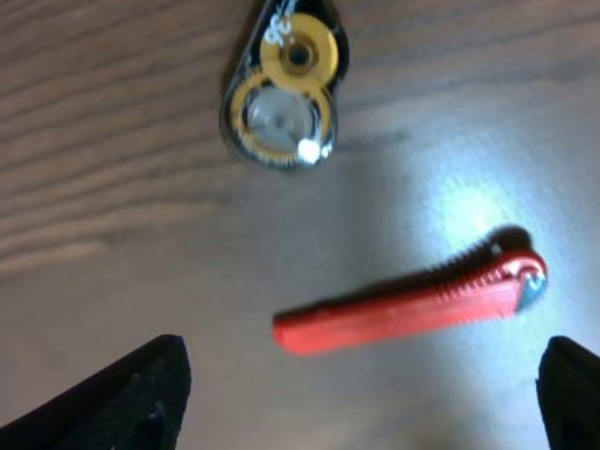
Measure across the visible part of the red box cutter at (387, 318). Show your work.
Physical size ≈ 14.6 cm
Opposite edges: (283, 348), (547, 273)
Apparent size = sqrt((547 - 283)^2 + (348 - 273)^2) = 274 px
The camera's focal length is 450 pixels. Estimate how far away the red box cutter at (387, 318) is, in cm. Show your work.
Distance = focal length * physical size / apparent size = 450 * 14.6 / 274 = 24.0 cm
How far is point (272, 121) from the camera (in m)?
0.180
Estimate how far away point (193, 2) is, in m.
0.169
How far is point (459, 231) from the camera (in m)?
0.227
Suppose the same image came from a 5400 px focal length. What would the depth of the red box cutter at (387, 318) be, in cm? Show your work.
Distance = focal length * physical size / apparent size = 5400 * 14.6 / 274 = 287.7 cm
